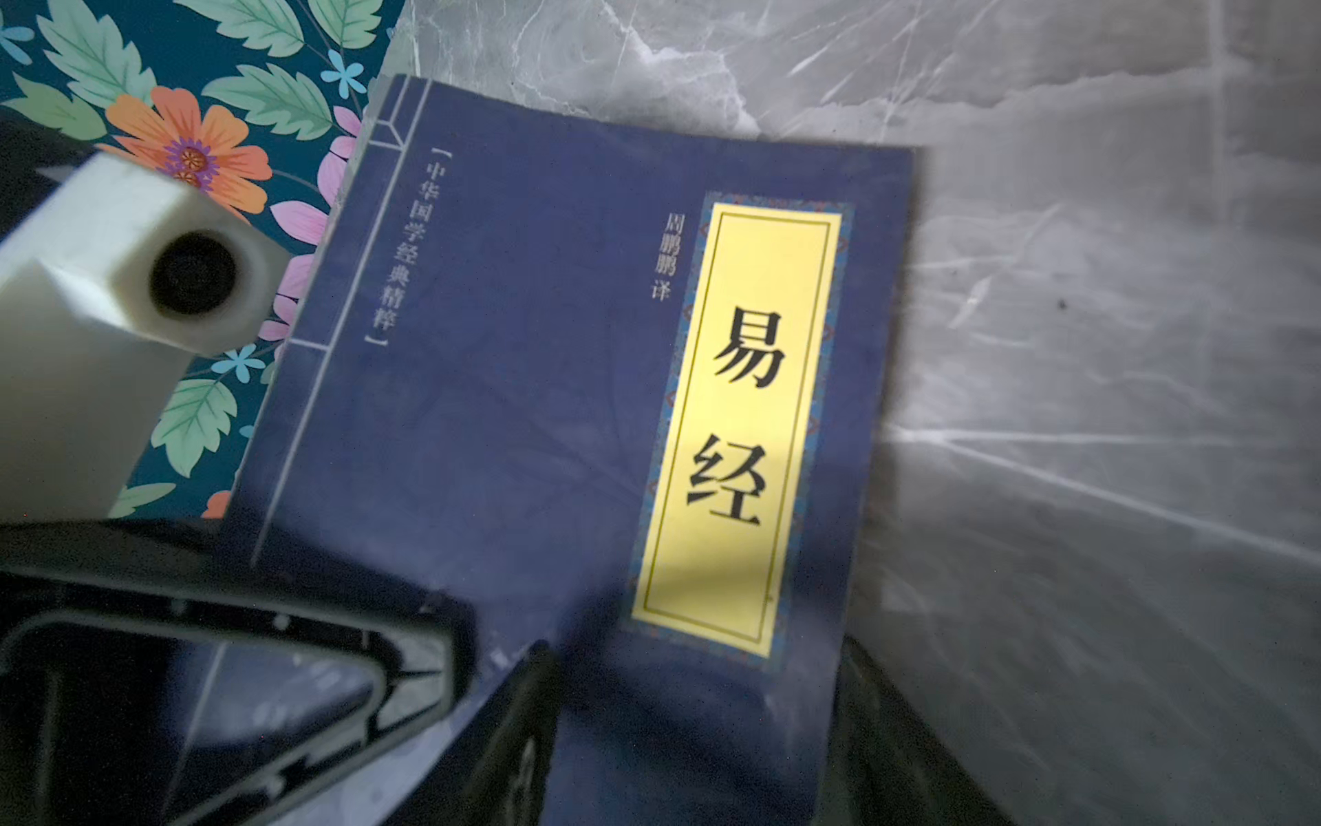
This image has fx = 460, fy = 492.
### What would a ruler say the yellow label is, lengthwise in millimeters? Answer in a sentence.
Measured along its longest side, the yellow label is about 82 mm.

